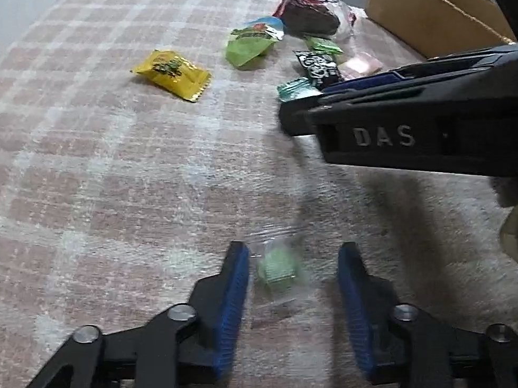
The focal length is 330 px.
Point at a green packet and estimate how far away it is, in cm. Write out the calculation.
Position in the image: (283, 89)
Endpoints: (277, 92), (313, 85)
Size in pixels = √((313 − 277)² + (92 − 85)²) = 37 px
True size ≈ 2.3 cm
Depth = focal length × true size ÷ size in pixels = 330 × 2.3 ÷ 37 = 20.5 cm
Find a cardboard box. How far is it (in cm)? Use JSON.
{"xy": [430, 10], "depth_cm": 24.7}
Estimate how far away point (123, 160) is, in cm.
13.9
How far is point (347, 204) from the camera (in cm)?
14.8
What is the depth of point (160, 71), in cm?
17.6
